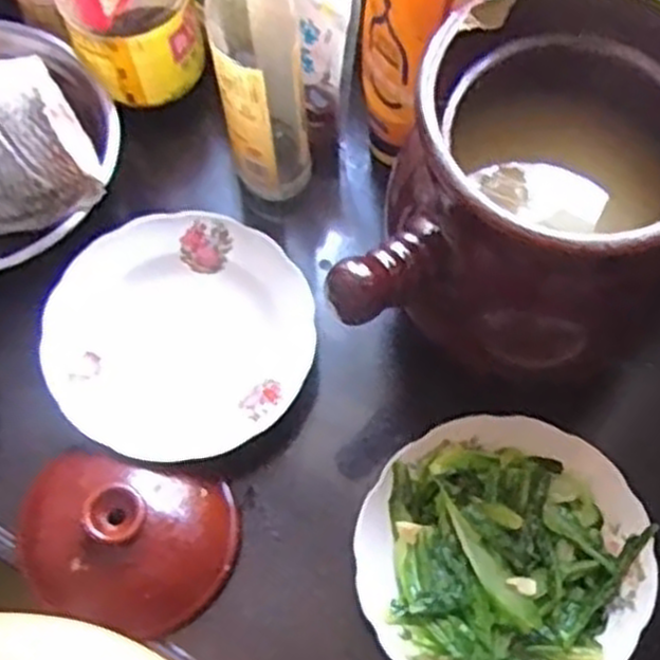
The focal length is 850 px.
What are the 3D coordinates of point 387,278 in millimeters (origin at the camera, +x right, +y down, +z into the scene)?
(34, -28, 502)

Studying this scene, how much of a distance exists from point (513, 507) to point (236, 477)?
0.21 m

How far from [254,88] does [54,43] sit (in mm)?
244

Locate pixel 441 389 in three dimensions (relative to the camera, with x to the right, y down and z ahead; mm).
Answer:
(89, 49, 674)

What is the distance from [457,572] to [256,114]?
352 millimetres

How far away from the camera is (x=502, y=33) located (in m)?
0.55

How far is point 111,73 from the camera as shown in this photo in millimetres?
720

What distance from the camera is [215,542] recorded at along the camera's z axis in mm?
588

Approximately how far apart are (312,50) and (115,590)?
1.390ft

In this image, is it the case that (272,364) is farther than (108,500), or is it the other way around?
(272,364)

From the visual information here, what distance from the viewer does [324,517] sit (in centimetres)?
62.1

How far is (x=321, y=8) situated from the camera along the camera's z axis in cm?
66.0

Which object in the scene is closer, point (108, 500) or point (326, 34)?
point (108, 500)

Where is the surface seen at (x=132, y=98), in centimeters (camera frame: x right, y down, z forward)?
(-16.0, -18.4, 74.6)

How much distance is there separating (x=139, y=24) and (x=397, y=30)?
0.21 meters

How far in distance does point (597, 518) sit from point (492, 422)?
101 mm

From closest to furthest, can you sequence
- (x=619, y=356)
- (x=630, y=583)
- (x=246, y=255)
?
1. (x=630, y=583)
2. (x=619, y=356)
3. (x=246, y=255)

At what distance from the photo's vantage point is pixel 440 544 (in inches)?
22.28

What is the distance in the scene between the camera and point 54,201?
67.2 cm

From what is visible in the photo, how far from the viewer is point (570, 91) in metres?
0.63

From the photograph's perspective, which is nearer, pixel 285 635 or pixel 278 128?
pixel 285 635

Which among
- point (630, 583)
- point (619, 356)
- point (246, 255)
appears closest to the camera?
point (630, 583)

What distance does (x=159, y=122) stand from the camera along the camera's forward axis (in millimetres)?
756
